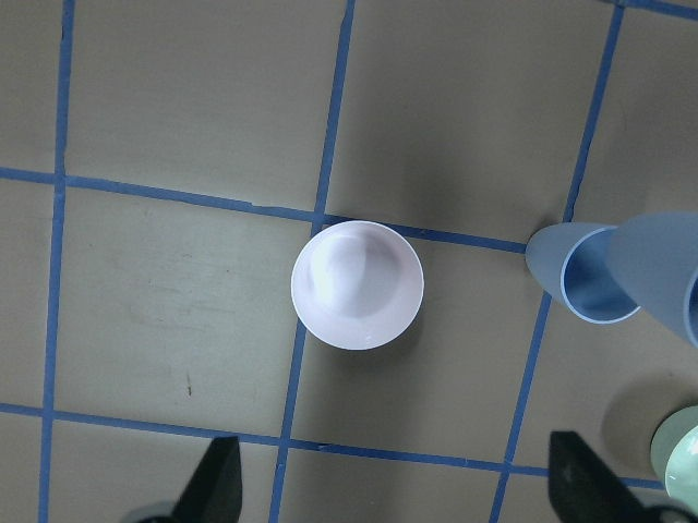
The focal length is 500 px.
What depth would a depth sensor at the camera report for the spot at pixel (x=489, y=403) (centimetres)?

52.8 centimeters

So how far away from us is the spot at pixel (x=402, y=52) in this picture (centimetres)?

45.6 centimeters

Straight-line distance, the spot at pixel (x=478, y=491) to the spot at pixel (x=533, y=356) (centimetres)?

16.3 centimeters

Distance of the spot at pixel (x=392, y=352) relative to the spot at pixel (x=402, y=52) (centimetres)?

28.7 centimeters

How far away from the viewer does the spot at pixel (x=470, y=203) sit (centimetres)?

48.6 centimeters

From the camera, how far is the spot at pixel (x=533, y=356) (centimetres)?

52.1 centimeters

